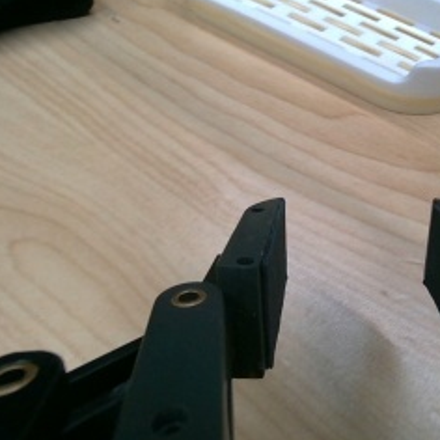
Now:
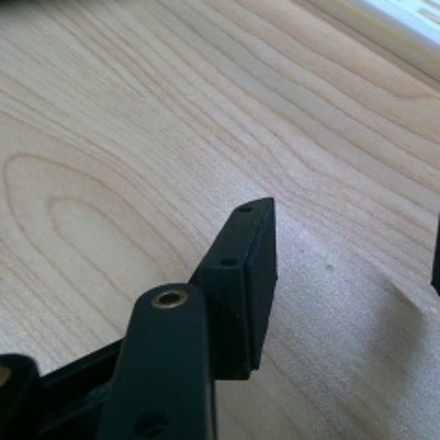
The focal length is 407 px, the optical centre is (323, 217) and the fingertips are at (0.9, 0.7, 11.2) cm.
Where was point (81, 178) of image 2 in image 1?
[38, 221]
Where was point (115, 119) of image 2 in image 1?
[68, 166]
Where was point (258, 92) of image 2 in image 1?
[196, 127]
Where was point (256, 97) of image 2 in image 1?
[195, 133]
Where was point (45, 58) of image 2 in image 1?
[5, 120]
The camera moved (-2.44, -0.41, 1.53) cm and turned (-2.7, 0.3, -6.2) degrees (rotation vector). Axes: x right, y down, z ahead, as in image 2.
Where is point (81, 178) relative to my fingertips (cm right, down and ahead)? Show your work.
Match in image 1: (38, 221)
Lens distortion: small
Corrected for the turn = (38, 221) rotated by (2.7, -0.3, 6.2) degrees = (36, 171)
Shift in x = 36 - 81 = -45 px
Pixels from centre = 36 - 323 = -287 px
Depth = (focal length * move right - pixels from centre * move ahead) / shift = (407 * (-2.44) - (-287) * 1.53) / (-45) = (-993.08 - (-439.11)) / (-45) = -553.97 / (-45) = 12.3 cm
Right of the camera = (x - centre x) * depth / focal length = (81 - 323) * 12.3 / 407 = -7.3 cm
Down from the camera = (y - centre y) * depth / focal length = (178 - 217) * 12.3 / 407 = -1.2 cm
From the fingertips = (right, down, depth) - fingertips = (-7.3, -1.2, 12.3) - (0.9, 0.7, 11.2) = (-8.2, -1.9, 1.1) cm
Would closing now pinch that exact spot? no
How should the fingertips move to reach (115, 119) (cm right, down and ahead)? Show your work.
Match in image 1: (68, 166)
Lens distortion: small
Corrected for the turn = (68, 166) rotated by (2.7, -0.3, 6.2) degrees = (71, 118)
Shift in x = 71 - 115 = -44 px
Pixels from centre = 71 - 323 = -252 px
Depth = (focal length * move right - pixels from centre * move ahead) / shift = (407 * (-2.44) - (-252) * 1.53) / (-44) = (-993.08 - (-385.56)) / (-44) = -607.52 / (-44) = 13.8 cm
Right of the camera = (x - centre x) * depth / focal length = (115 - 323) * 13.8 / 407 = -7.1 cm
Down from the camera = (y - centre y) * depth / focal length = (119 - 217) * 13.8 / 407 = -3.3 cm
From the fingertips = (right, down, depth) - fingertips = (-7.1, -3.3, 13.8) - (0.9, 0.7, 11.2) = (-8.0, -4.0, 2.6) cm
Would closing now pinch that exact spot? no
